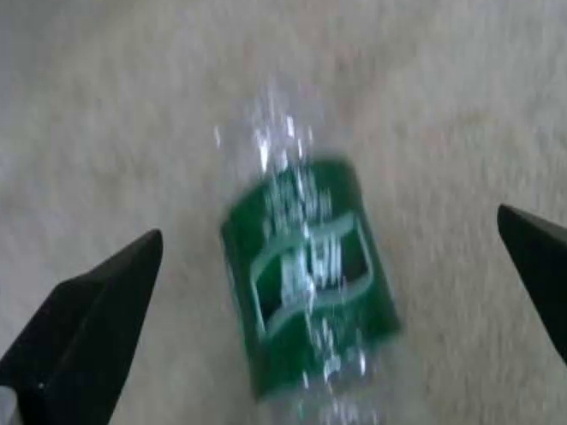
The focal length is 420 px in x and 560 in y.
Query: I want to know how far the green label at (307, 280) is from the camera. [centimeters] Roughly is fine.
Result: around 14 cm
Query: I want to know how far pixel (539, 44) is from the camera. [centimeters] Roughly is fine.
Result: around 22 cm
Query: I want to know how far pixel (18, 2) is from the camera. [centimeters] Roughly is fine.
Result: around 27 cm
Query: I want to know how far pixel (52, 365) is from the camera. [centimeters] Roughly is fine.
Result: around 7 cm
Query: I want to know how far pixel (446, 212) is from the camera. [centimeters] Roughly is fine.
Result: around 20 cm
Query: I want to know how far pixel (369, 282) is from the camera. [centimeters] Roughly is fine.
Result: around 15 cm
